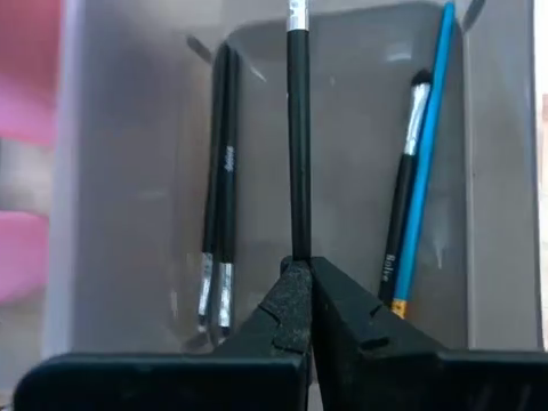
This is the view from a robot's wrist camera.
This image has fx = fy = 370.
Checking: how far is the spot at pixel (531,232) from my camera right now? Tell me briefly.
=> Looks like 0.15 m.
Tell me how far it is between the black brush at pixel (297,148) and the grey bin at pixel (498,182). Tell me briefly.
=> The distance is about 0.10 m.
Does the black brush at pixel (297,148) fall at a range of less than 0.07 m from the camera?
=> No
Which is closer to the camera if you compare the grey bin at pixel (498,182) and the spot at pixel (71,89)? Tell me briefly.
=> Should be the spot at pixel (71,89).
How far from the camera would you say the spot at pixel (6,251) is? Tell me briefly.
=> 0.19 m, roughly.
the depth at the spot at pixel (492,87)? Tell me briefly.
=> Looks like 0.16 m.
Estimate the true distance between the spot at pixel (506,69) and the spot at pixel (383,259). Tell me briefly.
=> It comes to 0.10 m.
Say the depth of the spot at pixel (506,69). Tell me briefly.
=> Estimated at 0.16 m.
